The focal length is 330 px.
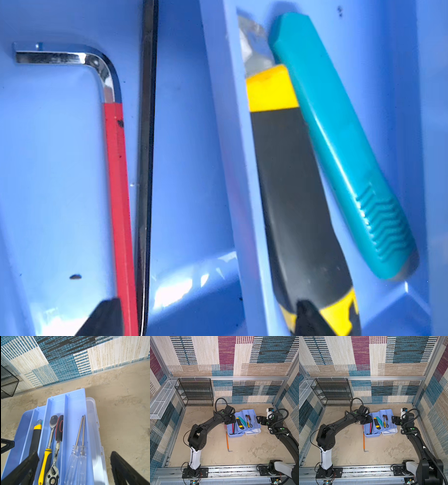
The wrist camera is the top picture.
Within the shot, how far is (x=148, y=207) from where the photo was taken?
19.9cm

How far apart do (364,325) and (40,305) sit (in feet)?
0.606

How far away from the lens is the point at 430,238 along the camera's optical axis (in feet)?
0.534

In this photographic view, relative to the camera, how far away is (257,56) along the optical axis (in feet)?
0.425

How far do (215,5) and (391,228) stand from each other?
0.463 feet

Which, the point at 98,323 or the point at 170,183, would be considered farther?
the point at 170,183

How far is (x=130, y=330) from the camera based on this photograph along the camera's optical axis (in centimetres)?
20.4

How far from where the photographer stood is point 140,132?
7.57 inches

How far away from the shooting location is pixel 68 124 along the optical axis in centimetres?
17.2

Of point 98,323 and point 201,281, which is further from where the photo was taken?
point 201,281

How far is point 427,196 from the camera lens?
0.518ft

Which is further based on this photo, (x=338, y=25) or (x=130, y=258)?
(x=130, y=258)

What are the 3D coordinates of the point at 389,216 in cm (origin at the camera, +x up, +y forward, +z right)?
(-2.3, 18.0, 8.6)

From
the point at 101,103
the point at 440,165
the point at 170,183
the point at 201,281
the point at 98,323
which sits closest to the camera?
the point at 98,323

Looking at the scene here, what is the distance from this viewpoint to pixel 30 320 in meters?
0.181

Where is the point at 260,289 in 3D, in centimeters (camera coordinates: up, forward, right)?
(-4.3, 13.2, 1.3)

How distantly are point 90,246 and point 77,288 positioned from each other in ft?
0.076

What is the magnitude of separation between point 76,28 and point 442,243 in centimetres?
20.4

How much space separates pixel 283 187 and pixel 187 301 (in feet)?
0.410

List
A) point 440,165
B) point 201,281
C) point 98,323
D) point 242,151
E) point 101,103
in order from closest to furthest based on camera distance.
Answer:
point 98,323 < point 242,151 < point 440,165 < point 101,103 < point 201,281

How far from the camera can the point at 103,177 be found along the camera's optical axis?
0.186 meters

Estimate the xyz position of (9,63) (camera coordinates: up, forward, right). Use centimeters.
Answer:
(4.9, 15.4, -10.7)
